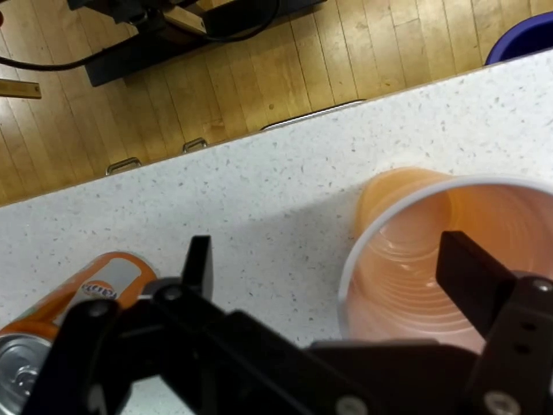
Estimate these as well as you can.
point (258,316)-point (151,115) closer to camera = point (258,316)
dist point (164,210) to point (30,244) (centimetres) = 10.7
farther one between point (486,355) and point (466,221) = point (466,221)
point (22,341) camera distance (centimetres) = 18.8
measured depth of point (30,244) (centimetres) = 29.9
